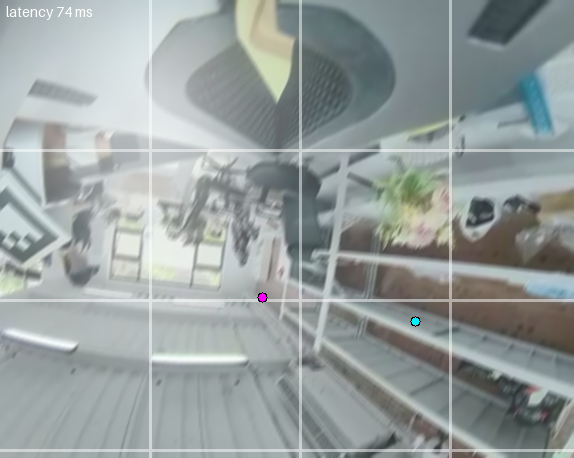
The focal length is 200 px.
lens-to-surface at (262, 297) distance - 6.16 m
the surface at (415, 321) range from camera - 1.33 m
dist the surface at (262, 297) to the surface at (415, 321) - 5.35 m
